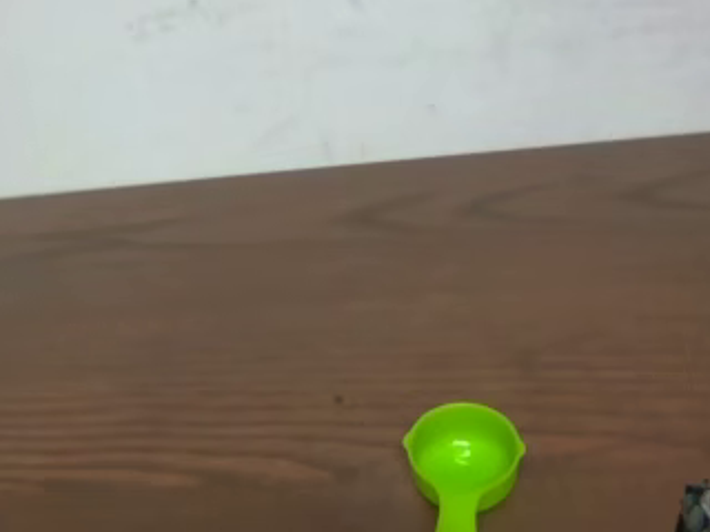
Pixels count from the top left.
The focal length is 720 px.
Along the optical axis, the spot at x=624, y=16 is offset behind the spot at x=629, y=273 by one hundred twenty millimetres.
Between the spot at x=41, y=340 and the spot at x=12, y=415, the one more in the foreground is the spot at x=12, y=415.
The distance from the camera to the spot at x=7, y=107 comes out to six hundred millimetres.
In this image, the depth of the spot at x=227, y=27 is roughly five hundred sixty-two millimetres.
The distance from the camera to the spot at x=49, y=182 is six hundred thirty-four millimetres.
